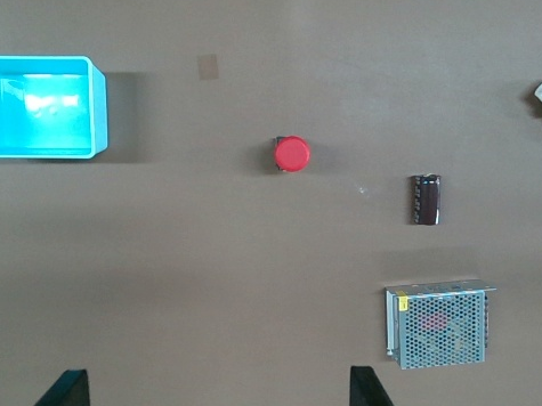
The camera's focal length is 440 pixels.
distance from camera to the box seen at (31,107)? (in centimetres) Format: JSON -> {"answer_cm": 53.9}
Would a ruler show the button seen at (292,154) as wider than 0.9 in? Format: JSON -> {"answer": true}
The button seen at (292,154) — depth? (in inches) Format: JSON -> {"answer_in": 18.8}
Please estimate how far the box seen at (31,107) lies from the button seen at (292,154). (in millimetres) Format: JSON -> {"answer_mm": 327}
